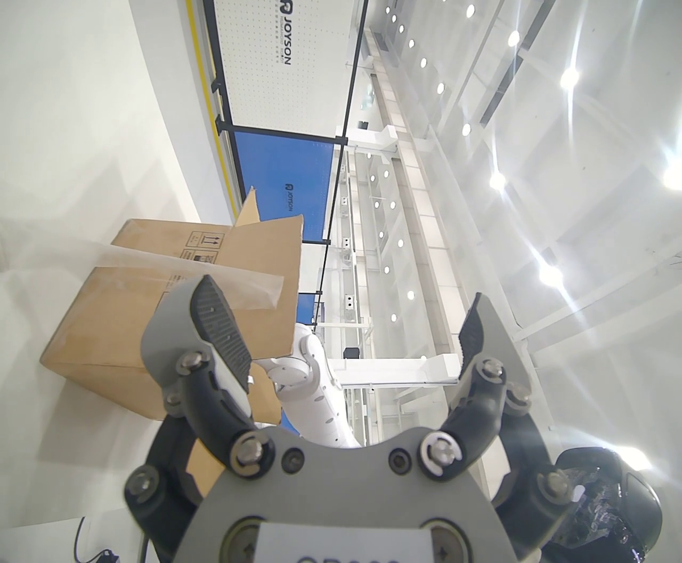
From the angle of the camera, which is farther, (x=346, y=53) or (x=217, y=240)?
(x=346, y=53)

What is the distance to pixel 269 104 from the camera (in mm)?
2152

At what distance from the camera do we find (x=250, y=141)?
7.975 feet

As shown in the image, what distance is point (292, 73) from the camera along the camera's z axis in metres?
1.962

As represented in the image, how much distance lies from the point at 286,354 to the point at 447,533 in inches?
9.55

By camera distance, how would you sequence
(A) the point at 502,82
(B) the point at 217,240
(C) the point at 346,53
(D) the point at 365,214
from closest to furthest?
(B) the point at 217,240 → (C) the point at 346,53 → (A) the point at 502,82 → (D) the point at 365,214

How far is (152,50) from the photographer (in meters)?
1.244

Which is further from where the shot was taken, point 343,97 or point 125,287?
point 343,97

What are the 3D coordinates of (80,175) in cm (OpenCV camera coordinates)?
(-33.0, -13.2, 29.1)

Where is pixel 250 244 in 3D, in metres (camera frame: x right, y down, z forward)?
(-0.142, -0.055, 0.372)

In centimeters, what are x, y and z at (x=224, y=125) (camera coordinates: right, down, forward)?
(-113.9, -145.6, 228.4)

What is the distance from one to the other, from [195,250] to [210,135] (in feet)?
7.769

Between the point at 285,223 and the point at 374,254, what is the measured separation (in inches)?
275.79

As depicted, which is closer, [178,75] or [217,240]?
[217,240]

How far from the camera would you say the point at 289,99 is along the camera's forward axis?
6.971 ft

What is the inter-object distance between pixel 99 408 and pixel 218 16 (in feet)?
8.108

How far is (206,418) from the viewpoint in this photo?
68mm

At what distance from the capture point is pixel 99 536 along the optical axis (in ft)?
1.039

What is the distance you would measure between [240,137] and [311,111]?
749 millimetres

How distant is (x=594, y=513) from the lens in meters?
0.342

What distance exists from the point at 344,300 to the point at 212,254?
21.478 feet

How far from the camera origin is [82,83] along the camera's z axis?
0.892ft

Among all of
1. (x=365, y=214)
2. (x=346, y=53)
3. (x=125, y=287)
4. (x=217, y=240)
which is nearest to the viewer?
(x=125, y=287)
